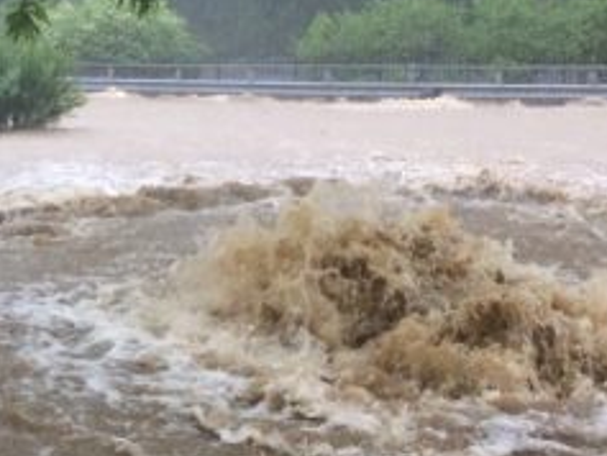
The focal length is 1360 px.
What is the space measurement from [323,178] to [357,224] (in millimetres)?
9007

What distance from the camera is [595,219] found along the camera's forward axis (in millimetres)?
16525

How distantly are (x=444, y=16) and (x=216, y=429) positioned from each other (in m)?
35.5

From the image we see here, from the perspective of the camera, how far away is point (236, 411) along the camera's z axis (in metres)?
8.13

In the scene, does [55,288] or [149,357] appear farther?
[55,288]

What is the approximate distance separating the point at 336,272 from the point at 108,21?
35357 millimetres

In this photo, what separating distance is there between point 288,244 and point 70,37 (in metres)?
34.4

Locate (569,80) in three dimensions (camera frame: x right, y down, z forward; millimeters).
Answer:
(6801, -3796, 36355)

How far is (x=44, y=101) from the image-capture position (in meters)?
28.2

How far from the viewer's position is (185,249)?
45.0 feet

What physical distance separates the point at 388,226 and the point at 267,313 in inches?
60.9

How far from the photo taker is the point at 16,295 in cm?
1117

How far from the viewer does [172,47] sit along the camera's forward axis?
45.6 metres

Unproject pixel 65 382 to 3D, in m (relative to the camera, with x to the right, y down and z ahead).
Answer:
(-1.50, 0.98, 8.46)

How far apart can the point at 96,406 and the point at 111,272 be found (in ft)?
14.8

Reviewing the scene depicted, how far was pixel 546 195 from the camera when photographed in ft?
59.7

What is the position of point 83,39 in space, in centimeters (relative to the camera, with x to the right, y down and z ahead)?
(-725, -622, 4435)

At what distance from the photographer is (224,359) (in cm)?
930

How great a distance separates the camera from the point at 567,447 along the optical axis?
7.77 meters
